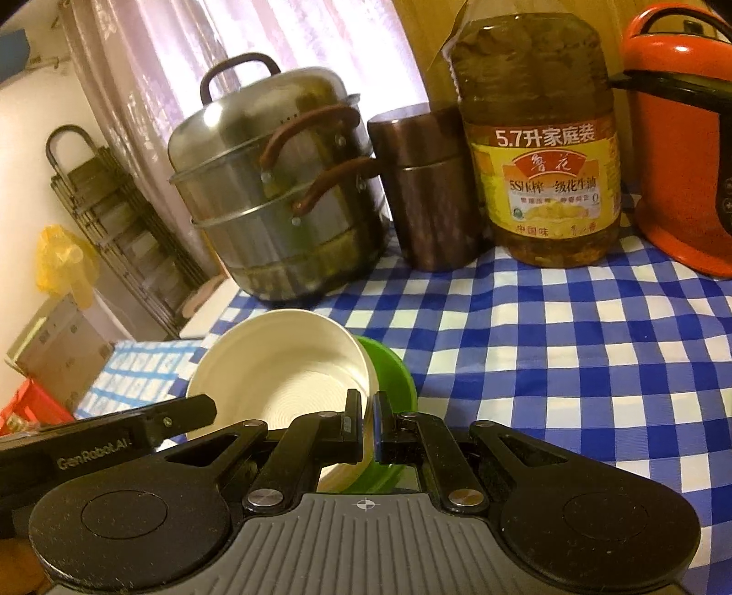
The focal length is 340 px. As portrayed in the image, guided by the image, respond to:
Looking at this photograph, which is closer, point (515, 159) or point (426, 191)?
point (515, 159)

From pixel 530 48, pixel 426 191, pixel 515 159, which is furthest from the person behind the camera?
pixel 426 191

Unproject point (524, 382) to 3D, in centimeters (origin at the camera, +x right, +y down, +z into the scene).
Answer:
(13.0, 5.4, 25.4)

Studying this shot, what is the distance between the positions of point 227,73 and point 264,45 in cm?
21.6

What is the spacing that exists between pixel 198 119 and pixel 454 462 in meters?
0.395

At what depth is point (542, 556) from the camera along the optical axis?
38mm

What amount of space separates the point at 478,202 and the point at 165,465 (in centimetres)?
40.7

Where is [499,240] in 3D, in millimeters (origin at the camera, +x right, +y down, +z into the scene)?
(161, -91, 380)

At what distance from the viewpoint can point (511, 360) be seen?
276 mm

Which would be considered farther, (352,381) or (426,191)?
(426,191)

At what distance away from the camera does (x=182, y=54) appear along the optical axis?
42.11 inches

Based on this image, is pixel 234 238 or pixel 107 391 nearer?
pixel 234 238

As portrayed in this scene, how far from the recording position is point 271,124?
1.046 ft

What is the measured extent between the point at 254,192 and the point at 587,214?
34.7 cm

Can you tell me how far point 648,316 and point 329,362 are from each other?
29.0cm

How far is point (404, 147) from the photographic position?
0.337 meters

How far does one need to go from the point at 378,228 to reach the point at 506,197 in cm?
19.0

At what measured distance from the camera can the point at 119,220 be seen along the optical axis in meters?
1.655

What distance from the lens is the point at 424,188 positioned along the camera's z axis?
1.186ft

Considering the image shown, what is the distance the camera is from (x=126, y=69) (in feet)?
3.659

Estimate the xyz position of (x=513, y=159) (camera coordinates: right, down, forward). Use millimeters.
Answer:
(138, -145, 273)

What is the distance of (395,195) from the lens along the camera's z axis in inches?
15.28

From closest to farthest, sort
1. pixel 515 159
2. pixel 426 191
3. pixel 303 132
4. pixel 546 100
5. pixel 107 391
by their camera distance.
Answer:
pixel 546 100 → pixel 515 159 → pixel 303 132 → pixel 426 191 → pixel 107 391
